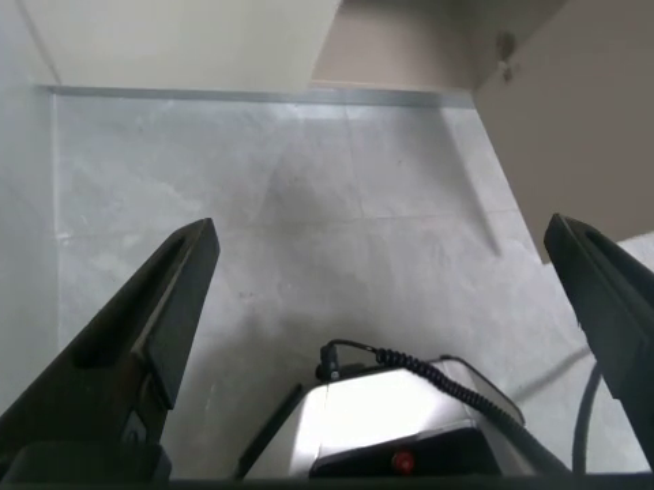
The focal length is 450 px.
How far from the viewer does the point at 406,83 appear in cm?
88.1

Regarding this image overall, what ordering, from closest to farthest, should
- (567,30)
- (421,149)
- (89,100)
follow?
(567,30) < (89,100) < (421,149)

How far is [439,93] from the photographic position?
90.7cm

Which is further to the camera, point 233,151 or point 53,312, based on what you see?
point 233,151

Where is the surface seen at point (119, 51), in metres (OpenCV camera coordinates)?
(-0.301, -0.282, 0.655)

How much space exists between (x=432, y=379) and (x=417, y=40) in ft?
2.32

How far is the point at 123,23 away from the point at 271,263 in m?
0.45

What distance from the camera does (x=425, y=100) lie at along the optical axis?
40.36 inches

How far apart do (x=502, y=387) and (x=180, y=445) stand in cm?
62.5

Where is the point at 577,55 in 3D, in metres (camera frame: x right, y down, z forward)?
(0.411, -0.313, 0.700)

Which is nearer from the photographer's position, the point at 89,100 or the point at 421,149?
the point at 89,100

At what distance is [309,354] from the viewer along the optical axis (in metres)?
0.82

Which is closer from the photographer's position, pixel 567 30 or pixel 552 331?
pixel 567 30

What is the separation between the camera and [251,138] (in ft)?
2.97

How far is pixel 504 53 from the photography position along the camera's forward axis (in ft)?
2.75

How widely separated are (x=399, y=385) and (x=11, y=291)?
52.3 centimetres

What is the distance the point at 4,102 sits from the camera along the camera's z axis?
0.60 metres

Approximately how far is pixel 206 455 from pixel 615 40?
92.0 centimetres

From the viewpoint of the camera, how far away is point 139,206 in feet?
2.66

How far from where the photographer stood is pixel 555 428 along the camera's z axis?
906 mm

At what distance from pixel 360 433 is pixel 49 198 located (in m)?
0.62

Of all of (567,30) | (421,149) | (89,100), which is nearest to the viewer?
(567,30)

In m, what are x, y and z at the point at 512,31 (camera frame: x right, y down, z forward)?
(0.352, -0.405, 0.816)
